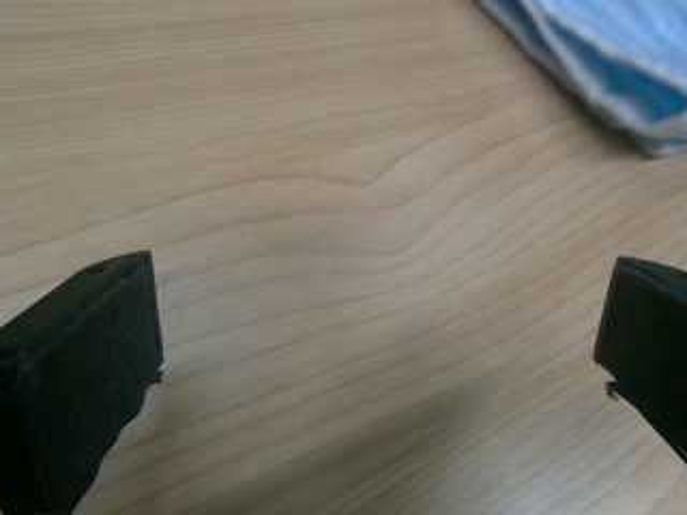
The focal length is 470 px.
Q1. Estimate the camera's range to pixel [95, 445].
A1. Depth: 6.9 cm.

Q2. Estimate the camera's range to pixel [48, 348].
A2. Depth: 6.0 cm.

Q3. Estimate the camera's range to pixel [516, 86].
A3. Depth: 18.8 cm.

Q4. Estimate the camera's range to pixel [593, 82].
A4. Depth: 17.8 cm.

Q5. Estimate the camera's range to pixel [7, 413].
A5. Depth: 5.5 cm.

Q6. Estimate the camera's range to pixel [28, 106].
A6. Depth: 13.9 cm.

